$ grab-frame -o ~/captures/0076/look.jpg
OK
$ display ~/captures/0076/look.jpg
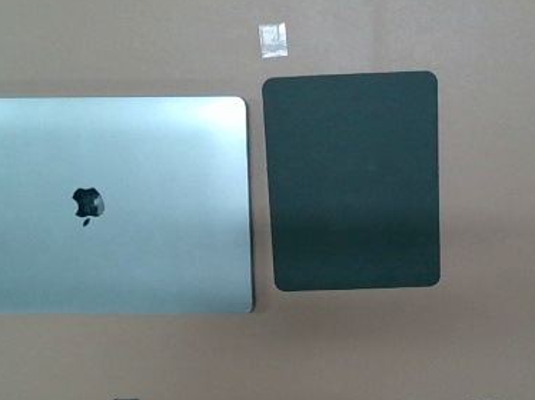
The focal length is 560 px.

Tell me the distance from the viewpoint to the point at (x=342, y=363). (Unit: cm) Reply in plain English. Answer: In this image, the depth of the point at (x=342, y=363) is roughly 55.2 centimeters.
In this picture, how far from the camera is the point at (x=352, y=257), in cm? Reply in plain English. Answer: The point at (x=352, y=257) has a depth from the camera of 53.4 centimeters.
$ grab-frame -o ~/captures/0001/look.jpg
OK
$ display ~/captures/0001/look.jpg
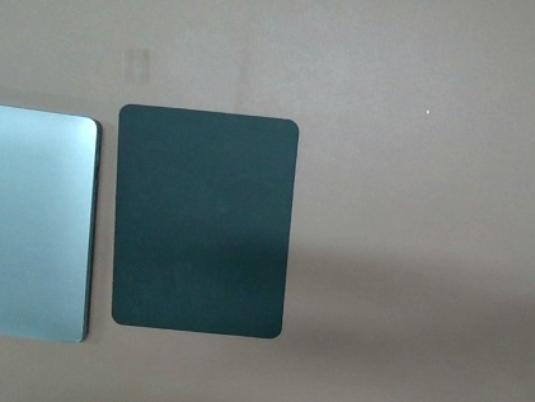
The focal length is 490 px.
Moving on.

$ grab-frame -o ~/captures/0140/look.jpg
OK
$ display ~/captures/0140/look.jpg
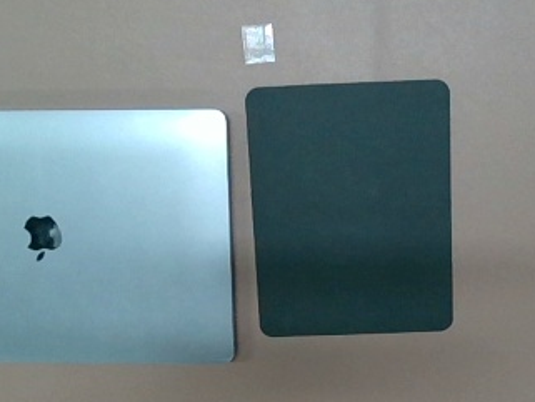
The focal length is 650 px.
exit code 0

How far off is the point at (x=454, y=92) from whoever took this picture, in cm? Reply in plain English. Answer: The distance from the camera to the point at (x=454, y=92) is 50.5 centimeters.
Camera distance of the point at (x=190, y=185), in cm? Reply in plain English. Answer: From the lens, the point at (x=190, y=185) is about 52.9 centimeters away.
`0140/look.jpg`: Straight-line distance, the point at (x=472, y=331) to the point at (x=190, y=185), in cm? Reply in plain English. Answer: A string stretched from the point at (x=472, y=331) to the point at (x=190, y=185) would measure 26.2 centimeters.
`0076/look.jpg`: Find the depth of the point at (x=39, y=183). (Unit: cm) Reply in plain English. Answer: The scene depth at the point at (x=39, y=183) is 55.8 centimeters.
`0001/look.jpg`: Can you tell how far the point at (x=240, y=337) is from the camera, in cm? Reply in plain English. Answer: From the lens, the point at (x=240, y=337) is about 47.2 centimeters away.
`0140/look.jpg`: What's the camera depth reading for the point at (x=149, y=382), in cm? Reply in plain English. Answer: Judging by eye, the point at (x=149, y=382) is 56.2 centimeters from the camera.
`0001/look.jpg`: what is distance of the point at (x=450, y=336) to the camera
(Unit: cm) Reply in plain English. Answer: Relative to the camera, the point at (x=450, y=336) sits at a depth of 45.3 centimeters.
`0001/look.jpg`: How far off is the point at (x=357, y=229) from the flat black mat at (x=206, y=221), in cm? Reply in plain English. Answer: The Euclidean distance from the flat black mat at (x=206, y=221) to the point at (x=357, y=229) measures 14.0 centimeters.
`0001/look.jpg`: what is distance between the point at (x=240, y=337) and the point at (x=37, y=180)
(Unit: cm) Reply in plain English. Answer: A string stretched from the point at (x=240, y=337) to the point at (x=37, y=180) would measure 23.3 centimeters.
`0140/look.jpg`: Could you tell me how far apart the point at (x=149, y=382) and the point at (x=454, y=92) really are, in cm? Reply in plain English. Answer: The point at (x=149, y=382) and the point at (x=454, y=92) sit about 35.3 centimeters from each other.
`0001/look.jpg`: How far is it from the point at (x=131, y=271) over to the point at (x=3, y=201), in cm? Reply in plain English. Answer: The distance of the point at (x=131, y=271) from the point at (x=3, y=201) is about 12.8 centimeters.
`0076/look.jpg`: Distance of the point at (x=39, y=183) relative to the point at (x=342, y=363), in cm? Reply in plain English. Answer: The estimated distance from the point at (x=39, y=183) to the point at (x=342, y=363) is 34.2 centimeters.
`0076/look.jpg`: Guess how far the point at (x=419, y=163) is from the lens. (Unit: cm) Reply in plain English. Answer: The estimated depth of the point at (x=419, y=163) from the camera is 51.1 centimeters.
